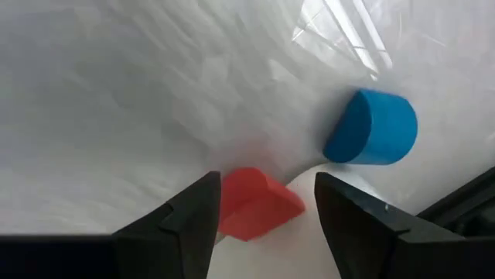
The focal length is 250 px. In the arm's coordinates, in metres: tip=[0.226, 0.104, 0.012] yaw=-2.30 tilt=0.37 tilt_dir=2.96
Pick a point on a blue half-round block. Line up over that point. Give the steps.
Blue half-round block: pixel (371, 128)
Where the gripper would land: (265, 170)
Error right in the image ≈ 0.048 m
Error up in the image ≈ 0.016 m
Image right, in the arm's axes = (cos(yaw), sin(yaw)) = (cos(-2.30), sin(-2.30)) = (-0.666, -0.746)
Image up, in the arm's axes = (-sin(yaw), cos(yaw)) = (0.746, -0.666)
Move = error right * image right + error up * image up = 0.048 * (-0.666, -0.746) + 0.016 * (0.746, -0.666) = (-0.020, -0.046) m
New position = tip + move = (0.226, 0.104) + (-0.020, -0.046) = (0.206, 0.058) m
Length of the move = sqrt((-0.020)^2 + (-0.046)^2) = 0.050 m
Lined up before moving (within 0.02 m)? 0.050 >= 0.02, so no
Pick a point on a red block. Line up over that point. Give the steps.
Red block: pixel (255, 204)
Where the gripper would land: (265, 170)
Error right in the image ≈ -0.006 m
Error up in the image ≈ -0.014 m
Image right, in the arm's axes = (cos(yaw), sin(yaw)) = (cos(-2.30), sin(-2.30)) = (-0.666, -0.746)
Image up, in the arm's axes = (-sin(yaw), cos(yaw)) = (0.746, -0.666)
Move = error right * image right + error up * image up = -0.006 * (-0.666, -0.746) + (-0.014) * (0.746, -0.666) = (-0.006, 0.014) m
New position = tip + move = (0.226, 0.104) + (-0.006, 0.014) = (0.220, 0.118) m
Length of the move = sqrt((-0.006)^2 + 0.014^2) = 0.015 m
Lined up before moving (within 0.02 m)? 0.015 < 0.02, so yes
